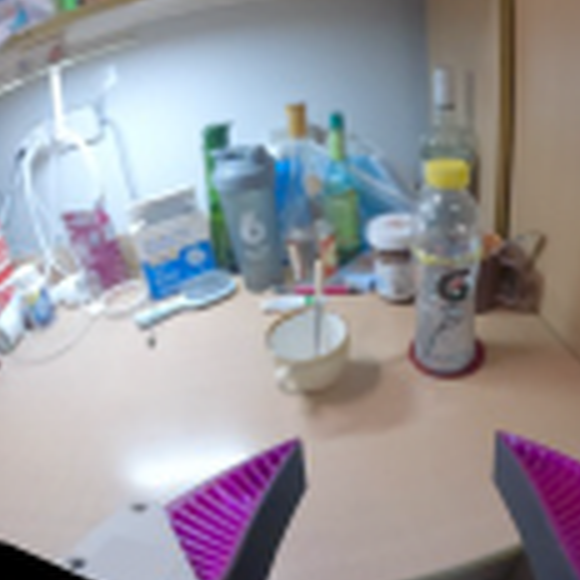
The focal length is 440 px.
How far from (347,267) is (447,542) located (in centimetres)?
47.6

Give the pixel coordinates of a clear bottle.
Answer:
[447,272]

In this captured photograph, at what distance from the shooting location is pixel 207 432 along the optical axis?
0.467 meters

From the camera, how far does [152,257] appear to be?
0.698m

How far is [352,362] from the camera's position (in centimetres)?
53.0

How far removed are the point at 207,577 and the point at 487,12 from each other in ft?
2.084

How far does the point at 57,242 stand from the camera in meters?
0.874

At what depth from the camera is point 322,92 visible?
830 mm

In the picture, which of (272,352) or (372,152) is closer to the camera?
(272,352)

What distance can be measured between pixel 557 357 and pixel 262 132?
2.276ft

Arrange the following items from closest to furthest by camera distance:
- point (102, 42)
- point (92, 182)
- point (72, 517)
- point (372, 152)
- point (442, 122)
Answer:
1. point (72, 517)
2. point (442, 122)
3. point (372, 152)
4. point (102, 42)
5. point (92, 182)

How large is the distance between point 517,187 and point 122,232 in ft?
2.625

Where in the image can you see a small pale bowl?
(312, 347)

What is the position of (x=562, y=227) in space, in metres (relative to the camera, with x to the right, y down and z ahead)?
(0.321, -0.075, 0.445)

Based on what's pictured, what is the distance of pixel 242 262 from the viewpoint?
690mm

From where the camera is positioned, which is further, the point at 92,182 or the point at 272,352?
the point at 92,182

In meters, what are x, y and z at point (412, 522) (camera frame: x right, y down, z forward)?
(0.095, 0.204, 0.331)

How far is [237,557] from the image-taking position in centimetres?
8.6

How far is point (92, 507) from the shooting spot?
0.387 metres
